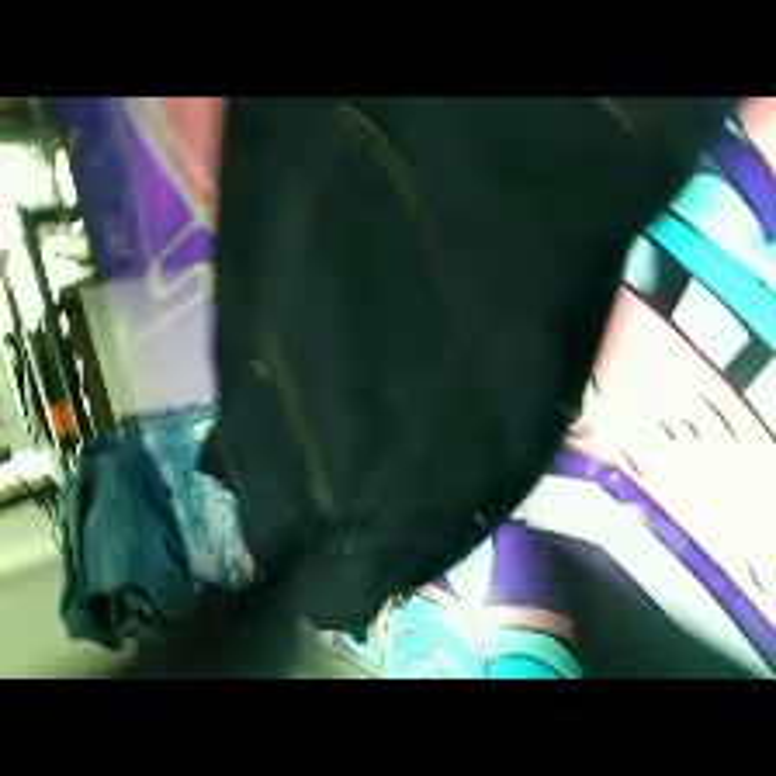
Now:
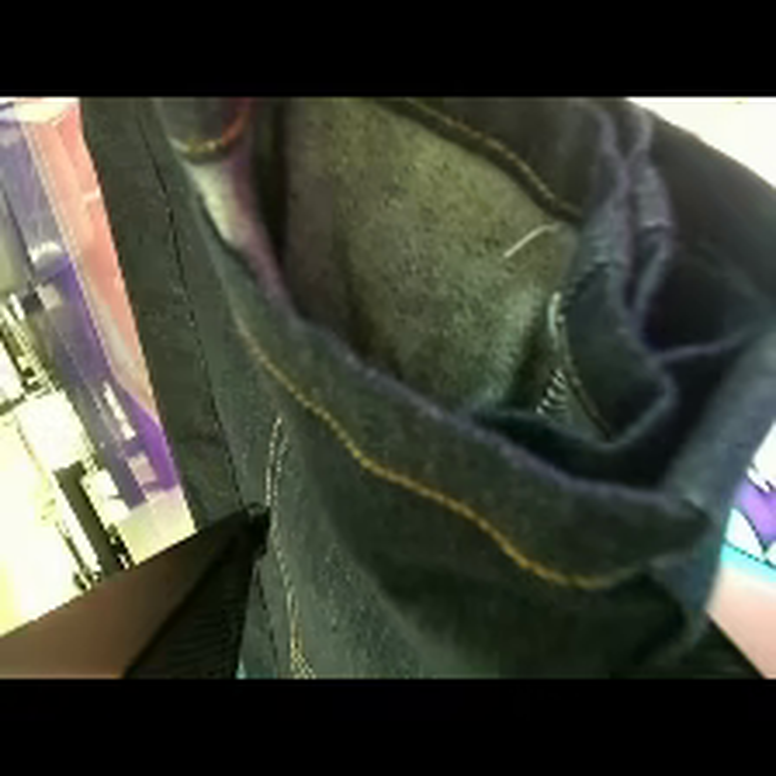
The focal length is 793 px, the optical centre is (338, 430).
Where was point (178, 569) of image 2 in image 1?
on the gripper
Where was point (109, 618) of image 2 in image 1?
on the gripper
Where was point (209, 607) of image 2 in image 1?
on the gripper
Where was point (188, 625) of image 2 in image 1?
on the gripper
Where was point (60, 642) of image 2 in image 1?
on the gripper
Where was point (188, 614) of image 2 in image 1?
on the gripper
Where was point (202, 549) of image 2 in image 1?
on the gripper
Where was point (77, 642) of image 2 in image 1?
on the gripper
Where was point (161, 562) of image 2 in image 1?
on the gripper
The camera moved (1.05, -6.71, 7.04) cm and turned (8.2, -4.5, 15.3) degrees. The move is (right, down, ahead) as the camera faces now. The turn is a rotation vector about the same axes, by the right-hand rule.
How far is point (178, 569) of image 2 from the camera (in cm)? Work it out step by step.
Same point in image 1: it moves with the camera, so can't triangulate
Depth by eye ≈ 13.3 cm
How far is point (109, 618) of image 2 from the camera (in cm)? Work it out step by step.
Same point in image 1: it moves with the camera, so can't triangulate
Depth by eye ≈ 11.4 cm
